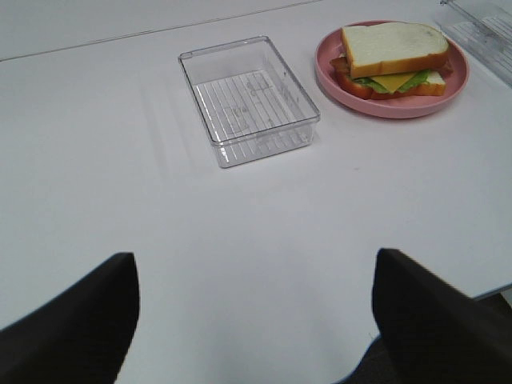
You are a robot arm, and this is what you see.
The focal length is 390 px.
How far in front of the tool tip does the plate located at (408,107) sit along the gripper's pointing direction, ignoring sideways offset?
About 391 millimeters
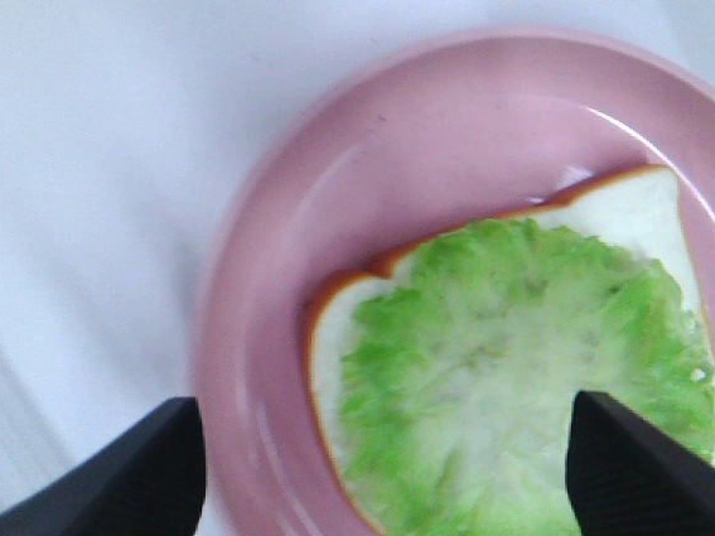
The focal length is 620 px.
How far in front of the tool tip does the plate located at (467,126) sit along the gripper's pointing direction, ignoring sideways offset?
About 103 millimeters
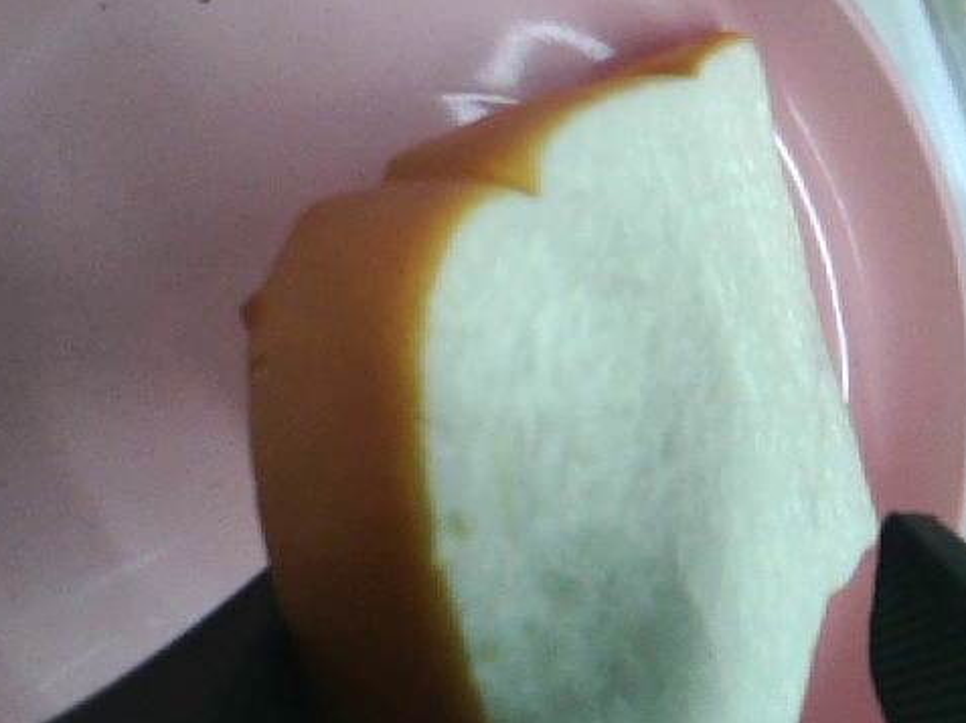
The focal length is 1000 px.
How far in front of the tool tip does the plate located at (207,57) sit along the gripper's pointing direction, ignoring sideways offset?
About 59 millimeters
